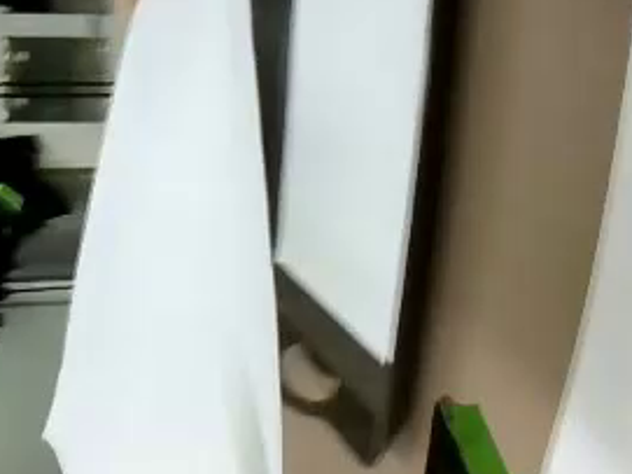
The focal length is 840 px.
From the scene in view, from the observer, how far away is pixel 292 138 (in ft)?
2.247

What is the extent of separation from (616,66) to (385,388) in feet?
0.942

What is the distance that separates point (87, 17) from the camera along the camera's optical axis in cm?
398.4

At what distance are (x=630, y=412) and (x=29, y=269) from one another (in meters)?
4.747

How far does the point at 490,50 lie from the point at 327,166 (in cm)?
21.2

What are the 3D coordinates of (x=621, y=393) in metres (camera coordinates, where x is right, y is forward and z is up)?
(0.140, 0.365, -0.072)

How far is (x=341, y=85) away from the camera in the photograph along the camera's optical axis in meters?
0.600

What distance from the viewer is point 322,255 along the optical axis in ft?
2.111

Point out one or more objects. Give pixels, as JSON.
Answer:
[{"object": "sheet", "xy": [185, 286]}]

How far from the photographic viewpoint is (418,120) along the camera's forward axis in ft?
1.511

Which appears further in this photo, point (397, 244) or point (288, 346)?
point (288, 346)

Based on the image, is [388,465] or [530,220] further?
[388,465]

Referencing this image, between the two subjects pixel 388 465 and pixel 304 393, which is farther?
pixel 304 393

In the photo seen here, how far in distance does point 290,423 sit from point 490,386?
309 mm

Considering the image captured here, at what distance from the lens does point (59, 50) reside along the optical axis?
396.8 cm

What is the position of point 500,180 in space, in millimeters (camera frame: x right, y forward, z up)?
(99, 444, 29)

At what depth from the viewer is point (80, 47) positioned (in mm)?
4003

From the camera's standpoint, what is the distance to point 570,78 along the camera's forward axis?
38.5 cm
